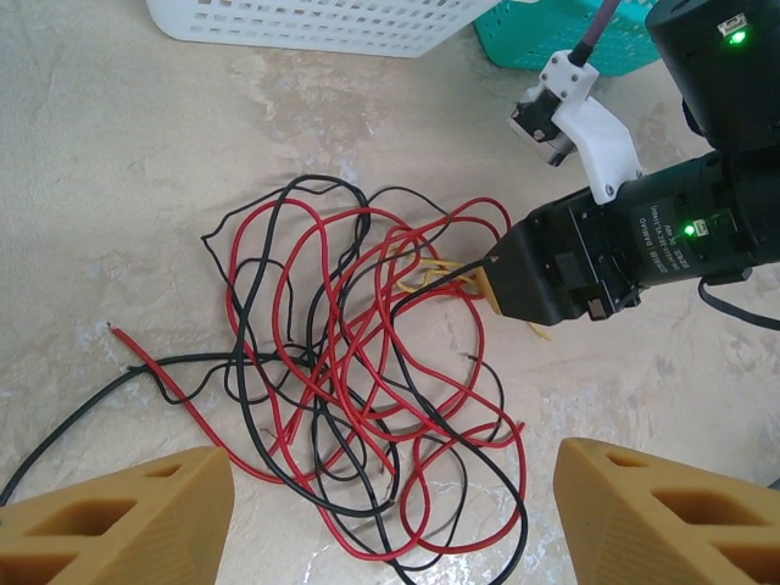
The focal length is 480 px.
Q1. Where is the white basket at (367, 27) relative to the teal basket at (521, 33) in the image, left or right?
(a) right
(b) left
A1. (b) left

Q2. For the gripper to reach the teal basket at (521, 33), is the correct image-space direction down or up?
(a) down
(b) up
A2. (b) up

